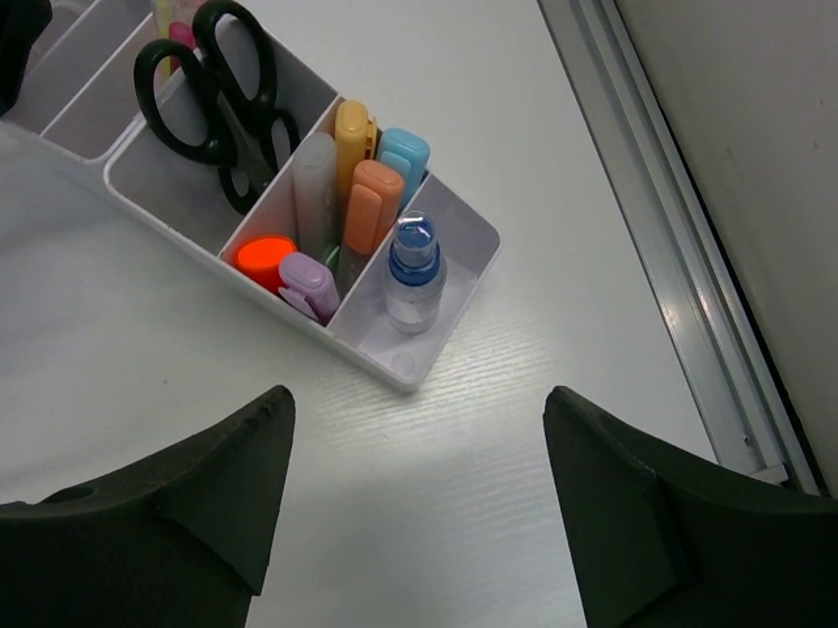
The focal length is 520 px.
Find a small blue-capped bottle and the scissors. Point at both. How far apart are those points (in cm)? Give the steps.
Small blue-capped bottle: pixel (417, 271), depth ≈ 21.6 cm
Scissors: pixel (240, 121), depth ≈ 22.8 cm
Offset in the image plane ≈ 10.5 cm
Depth offset = 22.8 − 21.6 = 1.2 cm
Distance = √(offset in the image plane² + depth offset²) = √(10.5² + 1.2²) = 10.6 cm
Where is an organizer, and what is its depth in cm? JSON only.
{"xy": [76, 101], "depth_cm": 22.2}
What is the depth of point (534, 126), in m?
0.36
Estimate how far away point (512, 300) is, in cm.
32.8
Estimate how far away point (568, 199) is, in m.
0.34
